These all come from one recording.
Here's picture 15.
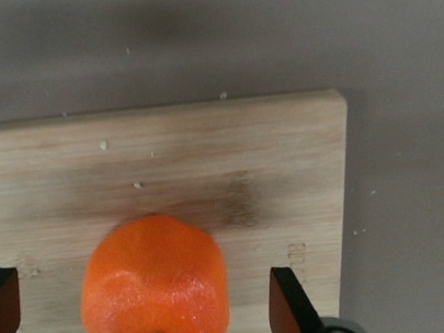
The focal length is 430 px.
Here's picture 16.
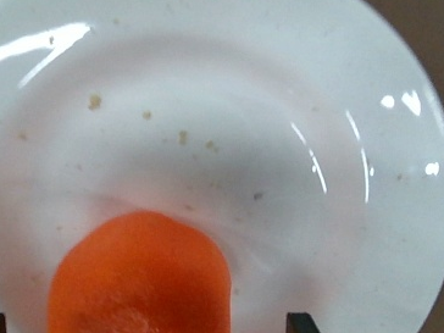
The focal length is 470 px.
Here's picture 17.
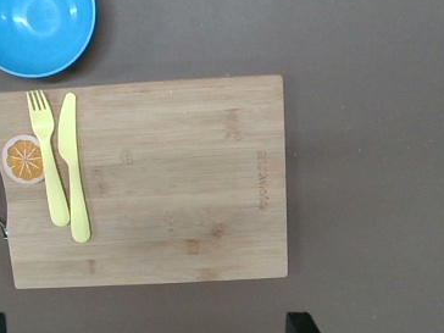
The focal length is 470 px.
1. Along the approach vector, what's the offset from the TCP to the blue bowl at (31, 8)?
Approximately 361 mm.
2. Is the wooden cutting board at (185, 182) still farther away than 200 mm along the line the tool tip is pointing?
Yes.
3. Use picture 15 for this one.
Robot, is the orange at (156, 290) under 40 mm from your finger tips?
Yes.
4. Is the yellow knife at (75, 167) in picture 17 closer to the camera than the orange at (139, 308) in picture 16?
No.
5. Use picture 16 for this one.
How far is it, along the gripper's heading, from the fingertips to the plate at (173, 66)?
Approximately 20 mm.
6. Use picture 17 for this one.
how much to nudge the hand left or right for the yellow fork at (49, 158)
134 mm left.
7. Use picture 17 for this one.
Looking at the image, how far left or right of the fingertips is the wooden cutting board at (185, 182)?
20 mm right.
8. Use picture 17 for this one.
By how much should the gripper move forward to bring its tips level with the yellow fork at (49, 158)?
Approximately 369 mm.
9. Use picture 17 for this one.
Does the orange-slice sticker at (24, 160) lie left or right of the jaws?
Left.
